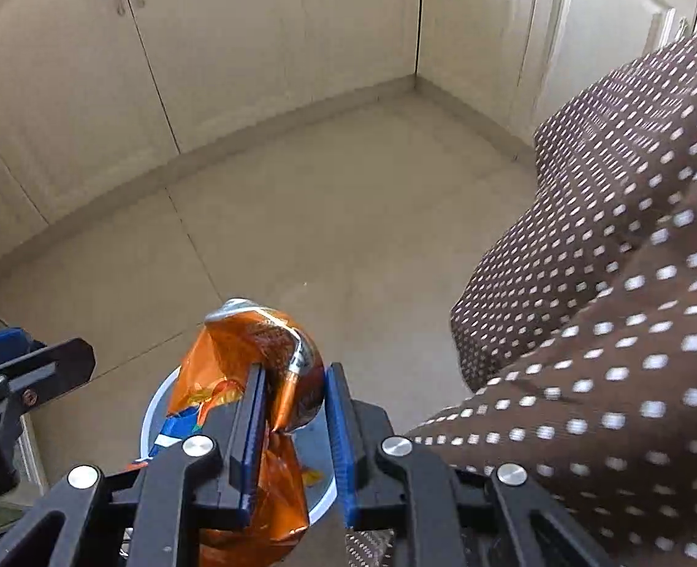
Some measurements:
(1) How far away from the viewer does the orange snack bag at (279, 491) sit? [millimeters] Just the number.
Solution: 103
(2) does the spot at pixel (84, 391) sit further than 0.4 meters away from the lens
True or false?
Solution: true
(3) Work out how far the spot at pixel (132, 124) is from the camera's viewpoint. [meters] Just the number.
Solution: 0.773
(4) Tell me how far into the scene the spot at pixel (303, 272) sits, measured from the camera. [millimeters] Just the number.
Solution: 825
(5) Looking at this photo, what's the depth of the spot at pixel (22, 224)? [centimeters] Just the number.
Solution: 73.0
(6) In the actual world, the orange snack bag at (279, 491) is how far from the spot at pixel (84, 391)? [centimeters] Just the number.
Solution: 77.9
